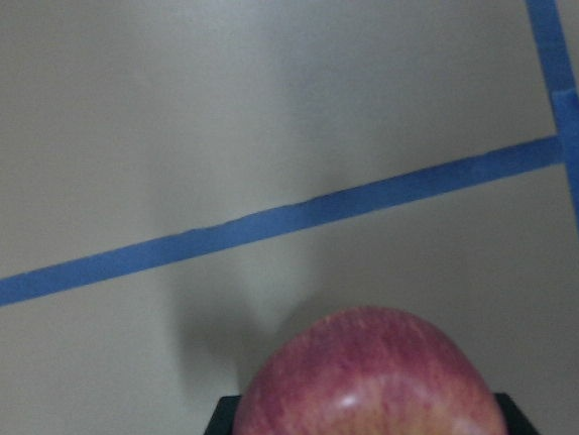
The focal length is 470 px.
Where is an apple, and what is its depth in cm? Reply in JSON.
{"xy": [370, 399], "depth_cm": 11.8}
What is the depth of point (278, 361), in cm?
13.2
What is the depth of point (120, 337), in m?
0.17
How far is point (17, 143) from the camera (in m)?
0.17
